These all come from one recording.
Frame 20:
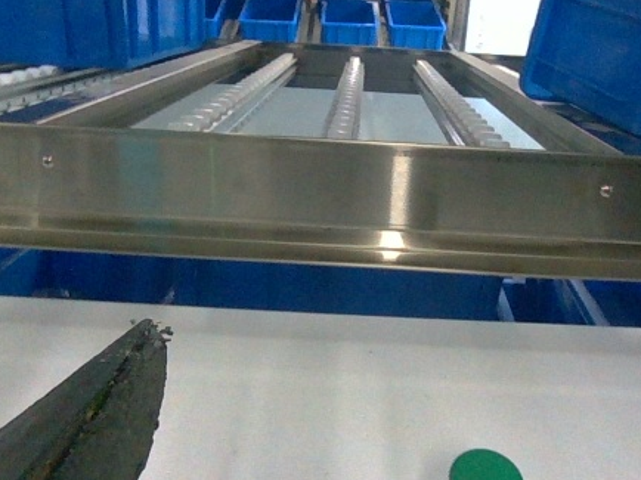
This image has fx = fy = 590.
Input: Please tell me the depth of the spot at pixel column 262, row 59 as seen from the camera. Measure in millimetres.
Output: 1216
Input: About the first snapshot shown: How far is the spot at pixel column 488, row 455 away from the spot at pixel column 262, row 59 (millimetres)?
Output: 1046
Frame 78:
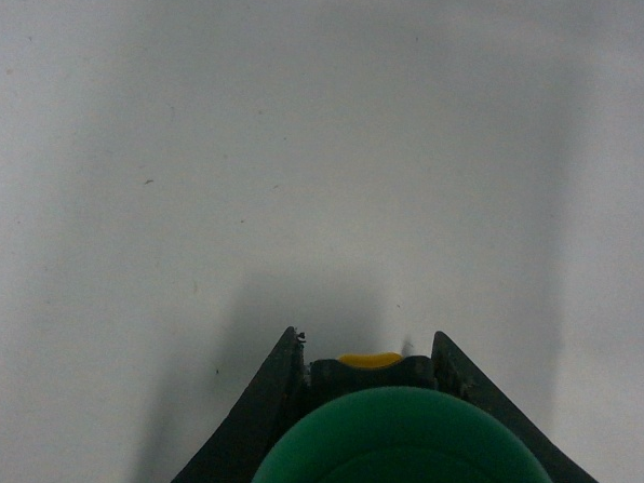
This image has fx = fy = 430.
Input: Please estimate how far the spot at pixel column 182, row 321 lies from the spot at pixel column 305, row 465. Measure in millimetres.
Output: 76
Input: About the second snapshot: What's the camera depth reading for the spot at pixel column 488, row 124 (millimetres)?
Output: 142
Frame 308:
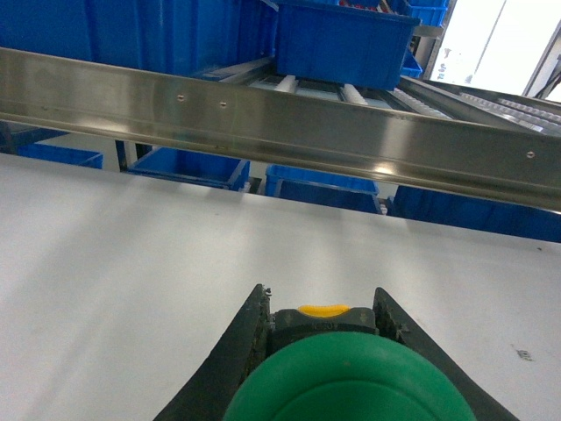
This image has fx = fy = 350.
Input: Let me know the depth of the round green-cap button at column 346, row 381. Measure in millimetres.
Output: 62
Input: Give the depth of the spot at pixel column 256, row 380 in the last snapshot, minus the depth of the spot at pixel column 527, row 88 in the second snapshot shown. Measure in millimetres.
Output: -68
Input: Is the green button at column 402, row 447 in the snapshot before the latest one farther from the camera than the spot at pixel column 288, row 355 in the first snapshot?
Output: nope
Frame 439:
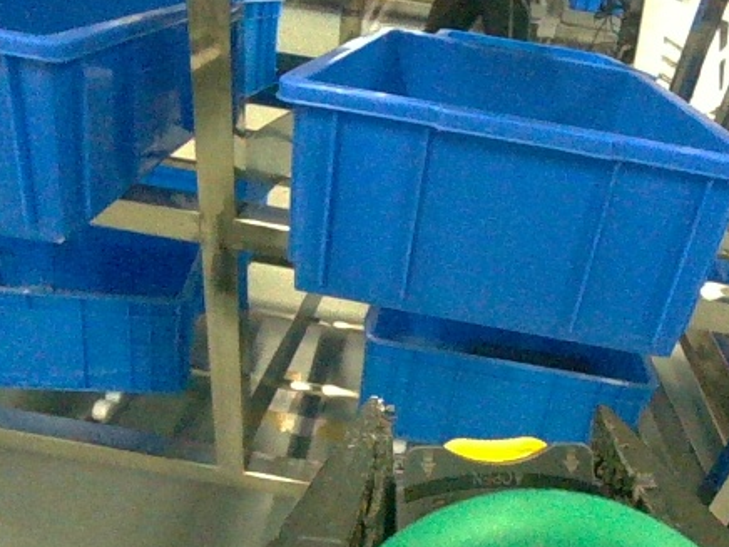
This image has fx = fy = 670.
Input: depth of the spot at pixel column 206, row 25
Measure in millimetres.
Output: 591
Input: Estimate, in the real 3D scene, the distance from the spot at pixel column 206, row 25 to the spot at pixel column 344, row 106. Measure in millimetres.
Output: 195
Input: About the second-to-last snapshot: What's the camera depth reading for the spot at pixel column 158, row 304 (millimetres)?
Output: 380
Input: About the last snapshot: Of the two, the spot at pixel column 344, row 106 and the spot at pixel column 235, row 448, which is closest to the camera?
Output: spot at pixel column 344, row 106
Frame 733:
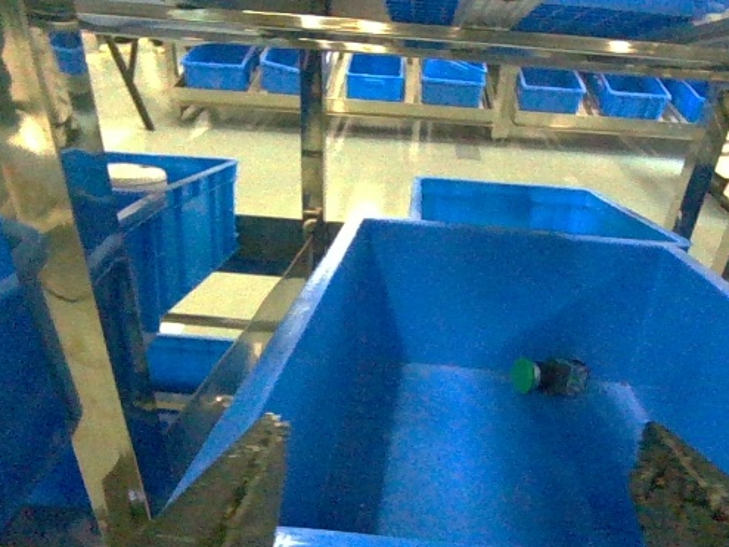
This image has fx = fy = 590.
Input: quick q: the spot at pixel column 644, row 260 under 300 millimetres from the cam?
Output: nope
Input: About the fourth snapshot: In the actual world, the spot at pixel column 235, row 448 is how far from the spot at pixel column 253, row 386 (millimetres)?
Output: 137
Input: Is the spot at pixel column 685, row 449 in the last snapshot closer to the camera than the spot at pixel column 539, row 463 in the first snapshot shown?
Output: yep
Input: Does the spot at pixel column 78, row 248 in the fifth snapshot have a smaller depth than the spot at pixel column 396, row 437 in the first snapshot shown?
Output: yep
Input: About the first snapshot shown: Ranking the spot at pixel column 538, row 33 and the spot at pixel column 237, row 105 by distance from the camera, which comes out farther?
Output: spot at pixel column 237, row 105
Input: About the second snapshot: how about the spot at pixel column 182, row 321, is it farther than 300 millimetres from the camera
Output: nope
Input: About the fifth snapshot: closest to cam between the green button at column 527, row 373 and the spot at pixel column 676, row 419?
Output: spot at pixel column 676, row 419
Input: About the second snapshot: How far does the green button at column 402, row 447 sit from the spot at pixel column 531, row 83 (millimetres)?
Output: 132
